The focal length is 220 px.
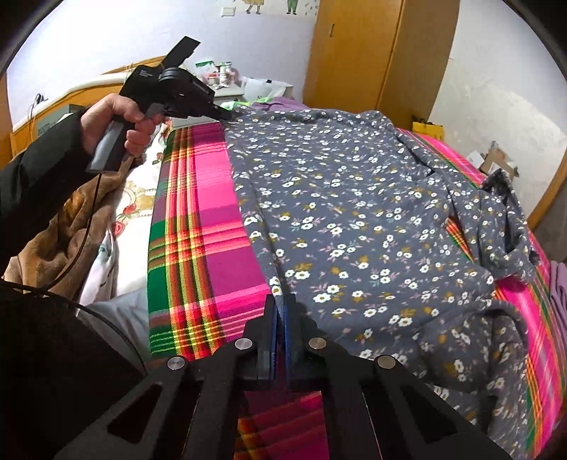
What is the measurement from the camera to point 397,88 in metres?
0.859

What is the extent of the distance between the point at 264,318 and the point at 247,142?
0.777 ft

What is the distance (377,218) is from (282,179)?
0.100 m

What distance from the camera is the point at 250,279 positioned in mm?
143

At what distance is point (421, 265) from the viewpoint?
0.520 ft

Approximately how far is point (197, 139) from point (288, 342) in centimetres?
29.3

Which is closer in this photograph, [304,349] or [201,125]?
[304,349]

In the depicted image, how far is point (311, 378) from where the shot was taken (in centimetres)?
6.4

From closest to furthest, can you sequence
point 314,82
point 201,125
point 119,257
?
point 201,125
point 119,257
point 314,82

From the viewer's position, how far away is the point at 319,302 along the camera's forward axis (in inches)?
5.26

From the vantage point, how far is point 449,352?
98 millimetres

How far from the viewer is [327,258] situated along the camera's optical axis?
0.156m

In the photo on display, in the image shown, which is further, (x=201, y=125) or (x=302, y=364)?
(x=201, y=125)

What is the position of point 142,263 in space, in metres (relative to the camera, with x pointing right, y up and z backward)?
(-0.349, -0.052, -0.462)

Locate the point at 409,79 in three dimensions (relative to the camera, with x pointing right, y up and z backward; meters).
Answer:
(0.716, 0.925, -0.821)

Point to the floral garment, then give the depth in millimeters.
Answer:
(354, 219), 188 millimeters

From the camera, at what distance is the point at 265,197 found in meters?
0.193

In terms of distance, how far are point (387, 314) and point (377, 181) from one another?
0.548 feet
